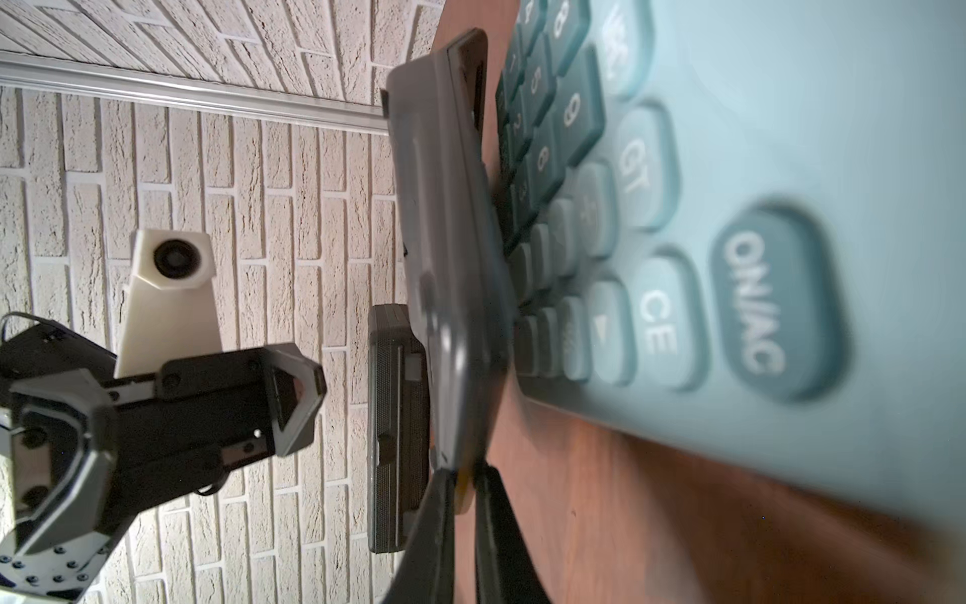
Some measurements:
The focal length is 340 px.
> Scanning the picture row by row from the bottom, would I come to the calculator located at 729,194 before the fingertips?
No.
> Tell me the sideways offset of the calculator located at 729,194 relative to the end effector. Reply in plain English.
Laterally, the calculator located at 729,194 lies away from the gripper tips by 3.0cm to the right.
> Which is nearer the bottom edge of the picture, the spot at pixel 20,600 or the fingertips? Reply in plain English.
The spot at pixel 20,600 is closer to the bottom edge than the fingertips.
